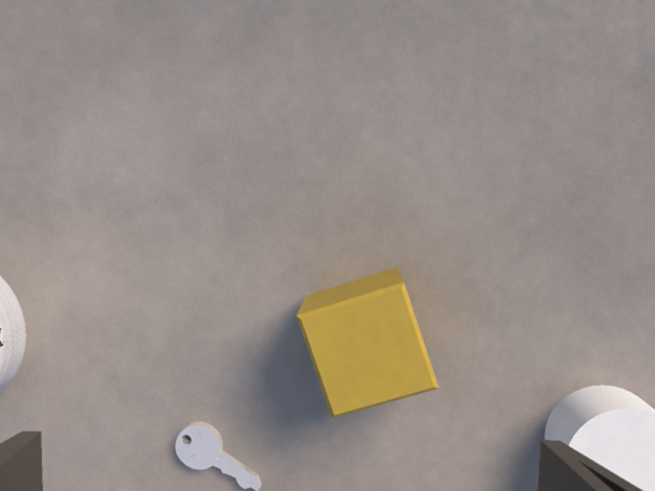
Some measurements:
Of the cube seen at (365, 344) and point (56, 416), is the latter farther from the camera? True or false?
True.

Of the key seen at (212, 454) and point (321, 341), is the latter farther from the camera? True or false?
False.

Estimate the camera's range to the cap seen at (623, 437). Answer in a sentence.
Its depth is about 19.6cm.

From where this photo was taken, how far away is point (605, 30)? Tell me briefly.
About 20.4cm from the camera.

